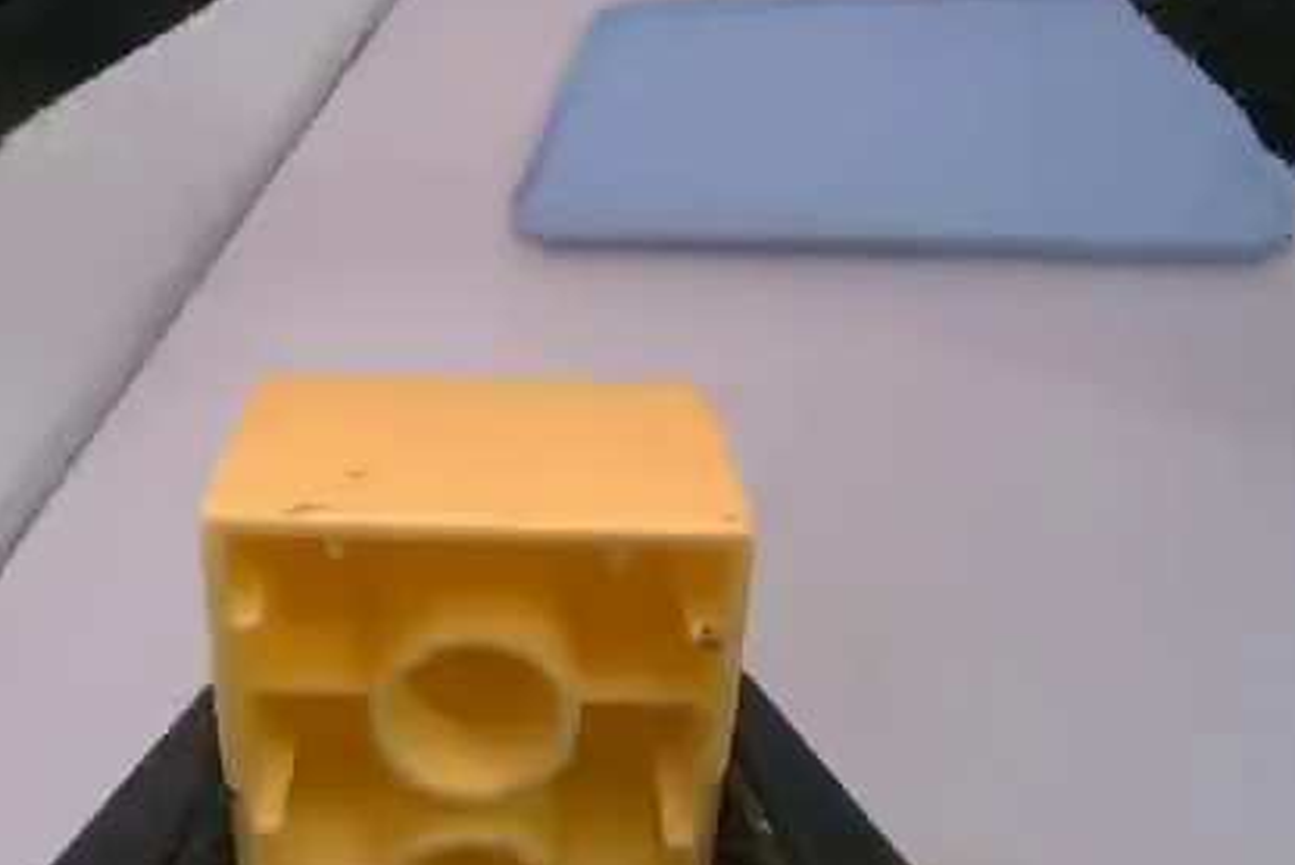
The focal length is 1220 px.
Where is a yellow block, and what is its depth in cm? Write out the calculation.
Location: (482, 582)
Edges: (219, 705), (731, 705)
Size in pixels = 731 - 219 = 512 px
Real size ~ 3.1 cm
Depth = focal length * real size / size in pixels = 1220 * 3.1 / 512 = 7.4 cm
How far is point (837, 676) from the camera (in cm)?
43.4
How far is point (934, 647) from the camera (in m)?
0.435
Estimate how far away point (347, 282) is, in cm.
67.8
